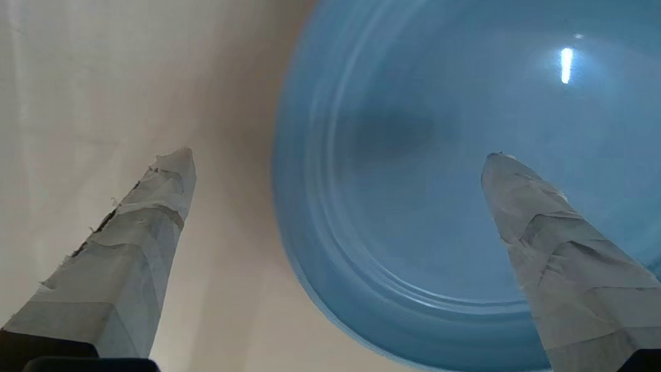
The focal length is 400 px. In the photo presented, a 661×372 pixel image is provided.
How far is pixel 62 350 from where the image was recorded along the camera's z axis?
6.4cm

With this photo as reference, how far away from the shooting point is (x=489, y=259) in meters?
0.168

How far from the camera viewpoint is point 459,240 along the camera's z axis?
16.4cm

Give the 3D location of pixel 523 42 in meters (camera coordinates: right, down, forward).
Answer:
(0.061, -0.045, 0.130)

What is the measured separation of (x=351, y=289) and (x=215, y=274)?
0.178 ft

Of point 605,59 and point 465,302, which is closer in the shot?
point 605,59

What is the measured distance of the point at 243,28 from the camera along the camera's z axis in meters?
0.115

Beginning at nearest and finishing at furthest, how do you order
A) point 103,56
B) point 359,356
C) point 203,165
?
point 103,56 < point 203,165 < point 359,356

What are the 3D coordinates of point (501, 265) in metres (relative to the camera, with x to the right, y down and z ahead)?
(0.070, 0.033, 0.170)

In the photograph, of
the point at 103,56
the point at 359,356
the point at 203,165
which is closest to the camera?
the point at 103,56

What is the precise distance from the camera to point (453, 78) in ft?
0.425

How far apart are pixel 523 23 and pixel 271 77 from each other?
8.0 centimetres

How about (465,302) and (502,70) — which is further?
(465,302)

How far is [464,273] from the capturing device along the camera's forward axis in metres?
0.169

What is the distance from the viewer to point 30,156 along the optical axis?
0.127 meters

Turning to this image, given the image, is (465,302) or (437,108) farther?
(465,302)

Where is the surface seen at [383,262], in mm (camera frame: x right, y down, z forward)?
(20, 30, 158)

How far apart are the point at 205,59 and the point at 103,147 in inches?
1.83

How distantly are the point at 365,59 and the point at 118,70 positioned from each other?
0.074 meters

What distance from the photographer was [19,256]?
0.477 ft

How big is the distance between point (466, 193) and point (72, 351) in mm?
134

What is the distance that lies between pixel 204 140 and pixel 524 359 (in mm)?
154

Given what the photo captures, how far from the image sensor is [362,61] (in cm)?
12.2
